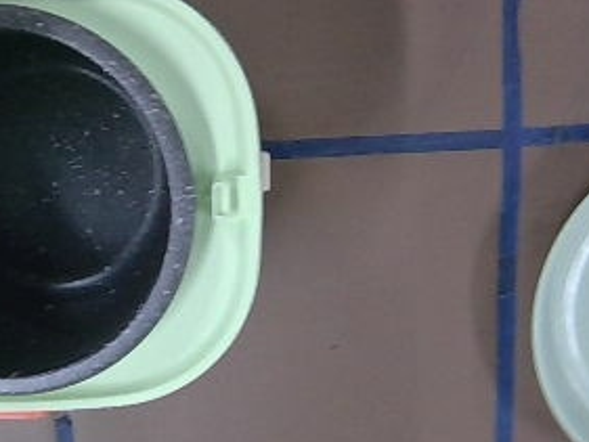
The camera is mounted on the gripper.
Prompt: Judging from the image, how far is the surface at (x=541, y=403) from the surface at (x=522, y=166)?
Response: 13.5 cm.

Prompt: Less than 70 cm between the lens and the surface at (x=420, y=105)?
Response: Yes.

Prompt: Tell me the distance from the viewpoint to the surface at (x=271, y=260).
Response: 53.5 cm.

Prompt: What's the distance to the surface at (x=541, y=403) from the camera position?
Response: 55.4 cm.

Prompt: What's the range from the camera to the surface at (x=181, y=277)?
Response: 36.6 cm.

